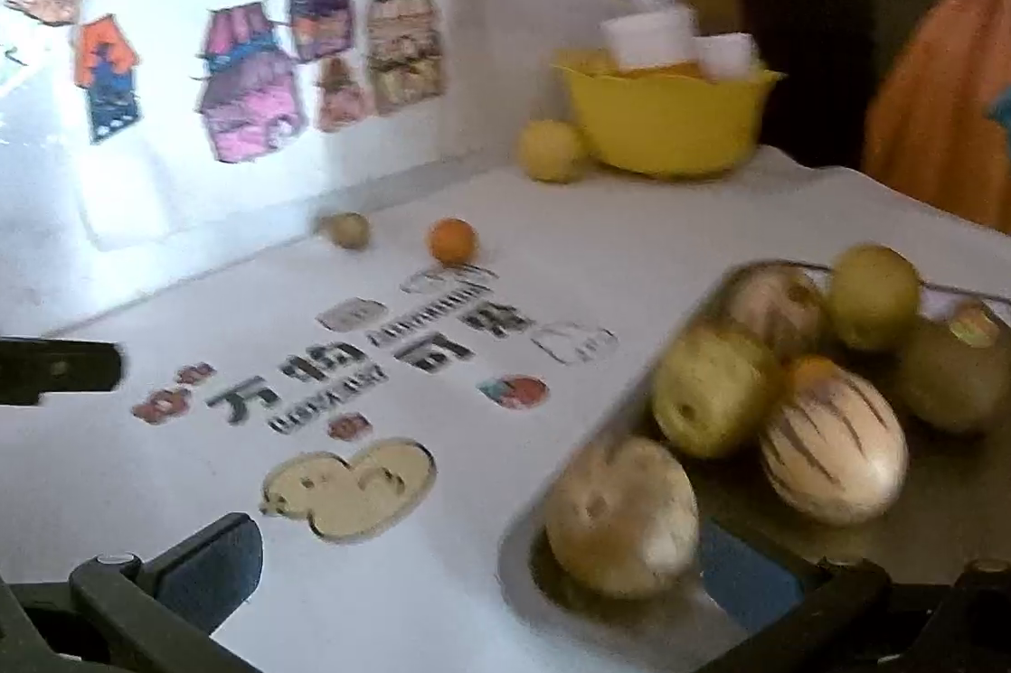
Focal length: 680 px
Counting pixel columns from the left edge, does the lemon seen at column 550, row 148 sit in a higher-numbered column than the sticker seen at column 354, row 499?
yes

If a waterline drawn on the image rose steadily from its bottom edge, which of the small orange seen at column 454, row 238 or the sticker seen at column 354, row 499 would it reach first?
the sticker

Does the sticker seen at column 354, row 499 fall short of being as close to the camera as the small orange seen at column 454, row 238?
no

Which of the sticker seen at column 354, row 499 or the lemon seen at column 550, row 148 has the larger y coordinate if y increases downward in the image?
the sticker

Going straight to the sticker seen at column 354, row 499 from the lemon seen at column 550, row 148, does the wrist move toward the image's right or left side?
left

